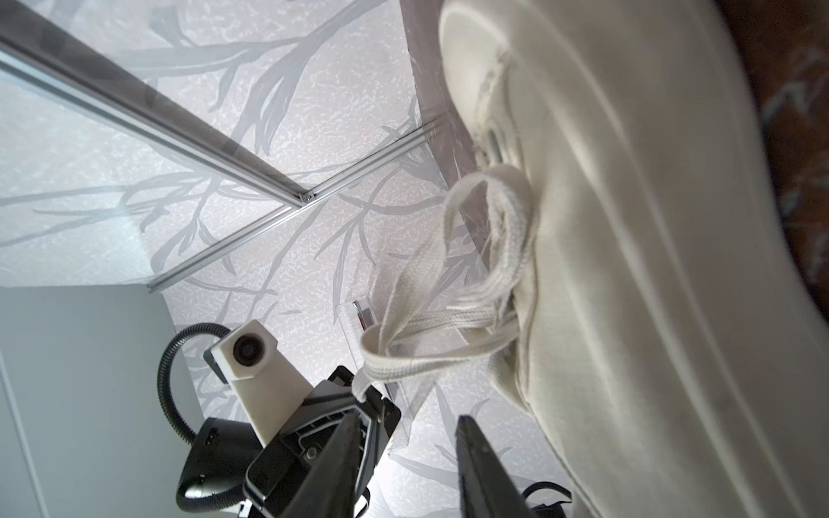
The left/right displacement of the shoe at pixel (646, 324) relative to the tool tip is 2.7 inches to the right.
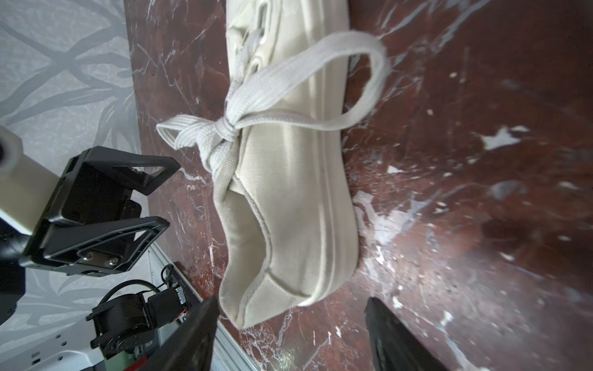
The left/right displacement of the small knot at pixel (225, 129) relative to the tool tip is 1.4 inches to the left.
